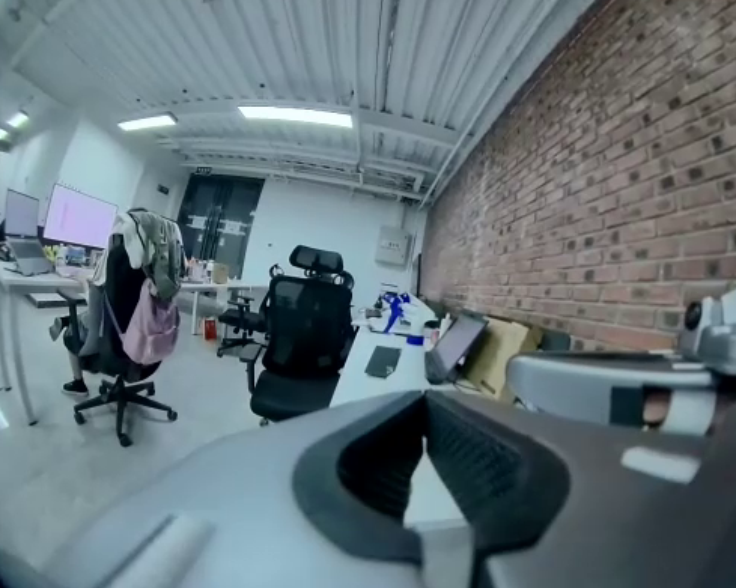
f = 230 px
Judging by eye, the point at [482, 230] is 4.3 ft from the camera.
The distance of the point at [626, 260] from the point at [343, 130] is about 9.0 ft.
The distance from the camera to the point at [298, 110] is 5.3 ft.
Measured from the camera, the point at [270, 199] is 10.8 ft away.
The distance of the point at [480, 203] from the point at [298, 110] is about 5.6 ft.
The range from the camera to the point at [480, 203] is 4.5 ft.
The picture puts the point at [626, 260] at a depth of 1.2 ft.
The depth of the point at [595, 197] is 1.5 ft.
